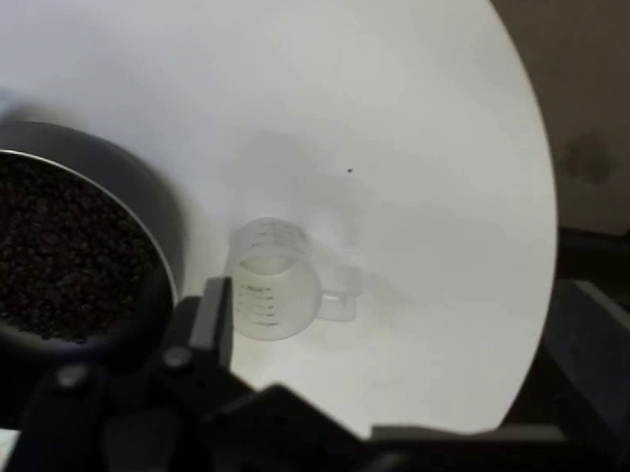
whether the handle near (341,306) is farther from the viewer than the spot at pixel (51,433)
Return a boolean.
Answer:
true
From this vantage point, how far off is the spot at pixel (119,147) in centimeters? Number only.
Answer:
48.1
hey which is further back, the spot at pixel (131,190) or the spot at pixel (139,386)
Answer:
spot at pixel (131,190)
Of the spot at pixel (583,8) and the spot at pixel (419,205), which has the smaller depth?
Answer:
spot at pixel (419,205)
